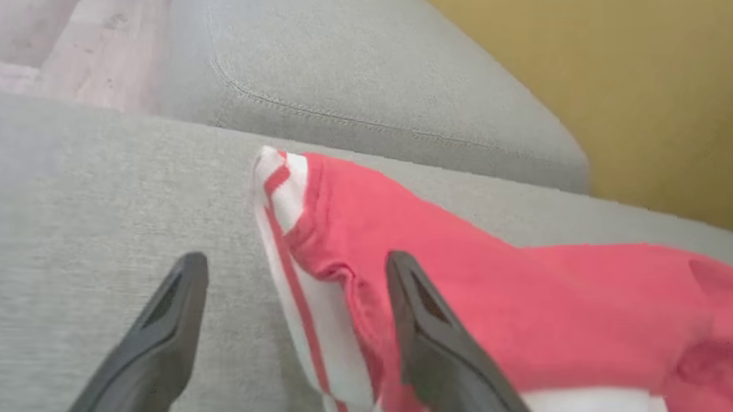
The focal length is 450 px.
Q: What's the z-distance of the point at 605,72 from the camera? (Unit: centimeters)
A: 73.6 cm or so.
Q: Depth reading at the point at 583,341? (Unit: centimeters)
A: The depth is 14.0 cm.
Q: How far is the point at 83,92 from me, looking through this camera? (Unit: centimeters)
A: Depth: 89.1 cm.
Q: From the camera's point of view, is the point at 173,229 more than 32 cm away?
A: No.
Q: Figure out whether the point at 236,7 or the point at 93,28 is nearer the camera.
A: Going with the point at 236,7.
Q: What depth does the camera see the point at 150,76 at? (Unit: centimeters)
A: Around 105.5 cm.
